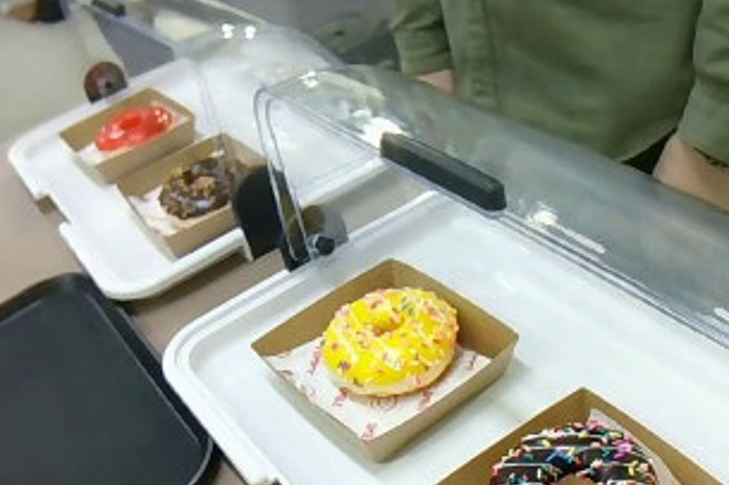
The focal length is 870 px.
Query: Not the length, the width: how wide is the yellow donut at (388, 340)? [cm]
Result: Roughly 9 cm
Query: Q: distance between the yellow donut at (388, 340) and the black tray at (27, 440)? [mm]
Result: Roughly 292 mm
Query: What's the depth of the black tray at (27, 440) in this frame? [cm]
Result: Roughly 61 cm
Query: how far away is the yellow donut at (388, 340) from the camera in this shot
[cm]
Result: Roughly 57 cm
